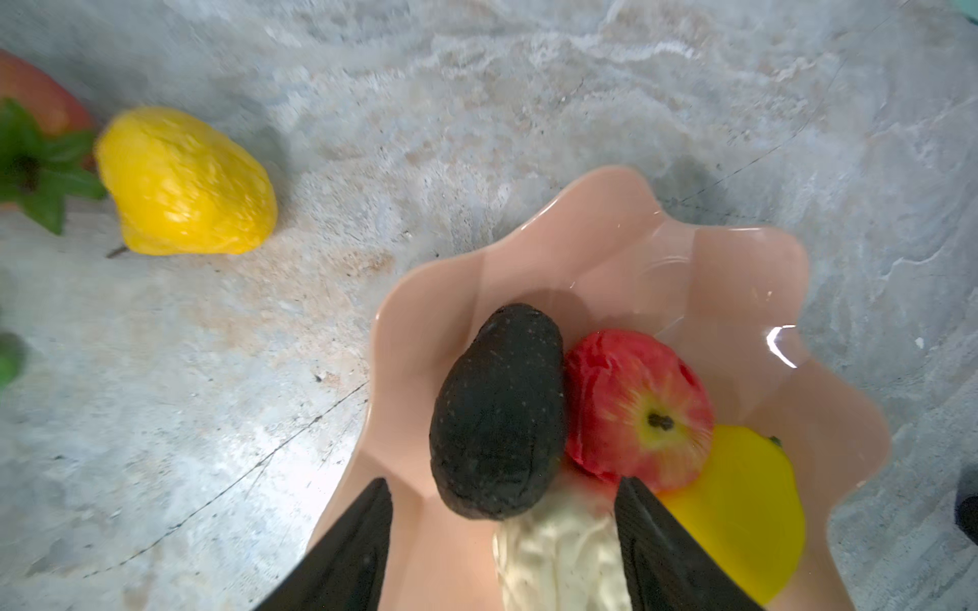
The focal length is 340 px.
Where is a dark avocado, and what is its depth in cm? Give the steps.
Position in the image: (497, 440)
Edges: (433, 415), (564, 408)
Apparent span = sqrt((564 - 433)^2 + (415 - 408)^2) = 131 px
Actual span: about 4.9 cm
Distance from the camera = focal length * actual span / apparent span = 340 * 4.9 / 131 = 12.7 cm
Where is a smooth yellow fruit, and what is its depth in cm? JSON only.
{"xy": [191, 192], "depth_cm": 12.7}
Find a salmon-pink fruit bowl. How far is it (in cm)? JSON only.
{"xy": [599, 261], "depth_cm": 17.4}
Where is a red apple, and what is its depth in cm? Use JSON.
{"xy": [640, 410], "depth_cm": 13.5}
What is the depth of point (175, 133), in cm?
12.7
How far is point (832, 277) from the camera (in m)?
0.246
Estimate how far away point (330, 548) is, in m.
0.068
